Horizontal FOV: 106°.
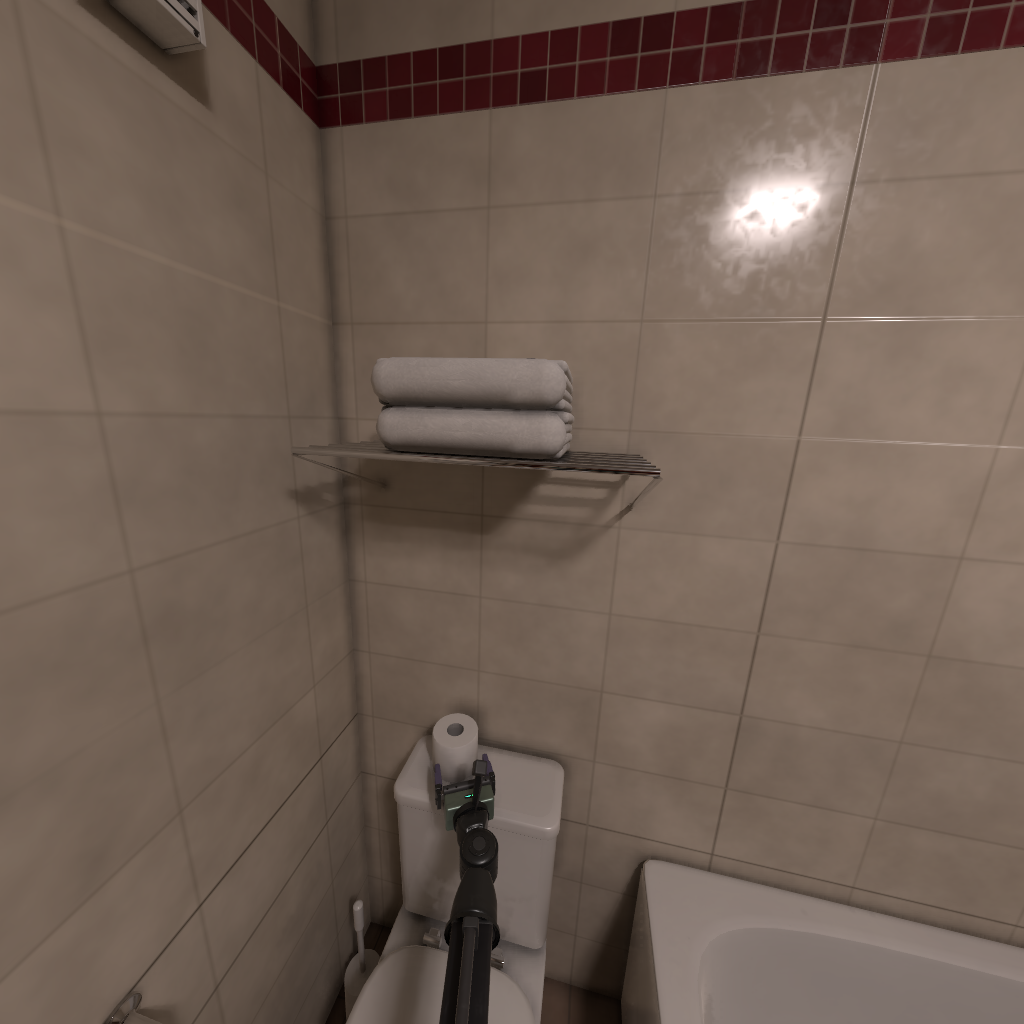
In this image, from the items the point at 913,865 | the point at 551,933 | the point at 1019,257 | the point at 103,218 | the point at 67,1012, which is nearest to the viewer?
the point at 103,218

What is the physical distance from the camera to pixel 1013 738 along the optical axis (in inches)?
29.33

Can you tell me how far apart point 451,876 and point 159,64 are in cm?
149.2

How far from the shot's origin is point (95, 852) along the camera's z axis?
49.3 cm

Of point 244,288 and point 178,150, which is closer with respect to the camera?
point 178,150

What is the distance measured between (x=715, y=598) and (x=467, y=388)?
0.654m

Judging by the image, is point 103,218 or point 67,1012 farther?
point 67,1012

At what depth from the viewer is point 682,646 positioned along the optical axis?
839mm

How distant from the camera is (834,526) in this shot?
2.386 feet

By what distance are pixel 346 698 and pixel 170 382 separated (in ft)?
2.708

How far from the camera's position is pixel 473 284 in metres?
0.763

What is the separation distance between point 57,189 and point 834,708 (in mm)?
1429

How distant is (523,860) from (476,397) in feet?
3.144

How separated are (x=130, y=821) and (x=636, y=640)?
876 mm

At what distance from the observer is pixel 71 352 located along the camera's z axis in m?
0.430

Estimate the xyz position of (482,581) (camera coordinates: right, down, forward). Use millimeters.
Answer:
(-69, 163, 904)

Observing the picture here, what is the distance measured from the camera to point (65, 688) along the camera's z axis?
45.0 cm

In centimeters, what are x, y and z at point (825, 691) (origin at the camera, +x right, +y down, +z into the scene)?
(64.8, 37.1, 79.8)

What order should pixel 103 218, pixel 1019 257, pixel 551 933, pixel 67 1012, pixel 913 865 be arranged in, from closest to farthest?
pixel 103 218 → pixel 67 1012 → pixel 1019 257 → pixel 913 865 → pixel 551 933

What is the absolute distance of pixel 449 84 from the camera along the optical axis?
696 millimetres

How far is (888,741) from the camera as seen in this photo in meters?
0.794

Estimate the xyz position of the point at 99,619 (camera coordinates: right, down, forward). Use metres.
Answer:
(-0.509, 0.133, 0.476)

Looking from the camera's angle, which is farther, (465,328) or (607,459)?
(465,328)
